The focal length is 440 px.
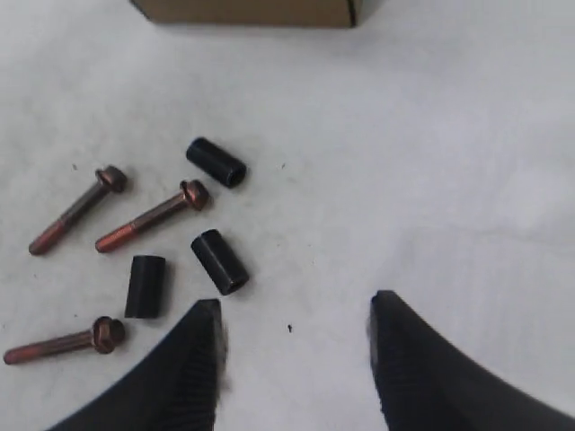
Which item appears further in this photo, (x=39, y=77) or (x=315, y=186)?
(x=39, y=77)

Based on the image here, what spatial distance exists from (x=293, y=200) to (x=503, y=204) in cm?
10.9

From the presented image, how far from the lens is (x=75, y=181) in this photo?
283 mm

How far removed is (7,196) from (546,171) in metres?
0.321

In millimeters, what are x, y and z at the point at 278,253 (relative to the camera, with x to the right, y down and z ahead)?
(-6, 31, 243)

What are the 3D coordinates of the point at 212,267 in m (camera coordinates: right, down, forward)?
(-0.041, 0.037, 0.232)

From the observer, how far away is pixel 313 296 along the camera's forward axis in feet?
0.763

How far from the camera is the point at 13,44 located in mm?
330

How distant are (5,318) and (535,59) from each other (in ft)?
1.110

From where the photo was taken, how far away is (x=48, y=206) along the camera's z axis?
0.282 metres

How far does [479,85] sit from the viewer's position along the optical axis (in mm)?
247

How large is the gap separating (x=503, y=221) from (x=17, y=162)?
0.985ft

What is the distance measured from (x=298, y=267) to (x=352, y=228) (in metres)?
0.036

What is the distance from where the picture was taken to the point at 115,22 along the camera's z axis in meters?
0.316

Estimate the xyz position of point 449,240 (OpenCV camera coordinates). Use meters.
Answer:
(0.082, 0.022, 0.227)

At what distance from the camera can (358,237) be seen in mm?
237

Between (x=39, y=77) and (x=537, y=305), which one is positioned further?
(x=39, y=77)

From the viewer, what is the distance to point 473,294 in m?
0.217

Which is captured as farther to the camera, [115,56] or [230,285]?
[115,56]

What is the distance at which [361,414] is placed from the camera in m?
0.213

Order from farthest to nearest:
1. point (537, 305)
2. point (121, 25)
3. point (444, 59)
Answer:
point (121, 25)
point (444, 59)
point (537, 305)

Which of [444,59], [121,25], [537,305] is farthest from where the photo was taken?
[121,25]

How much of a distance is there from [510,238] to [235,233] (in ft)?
0.472
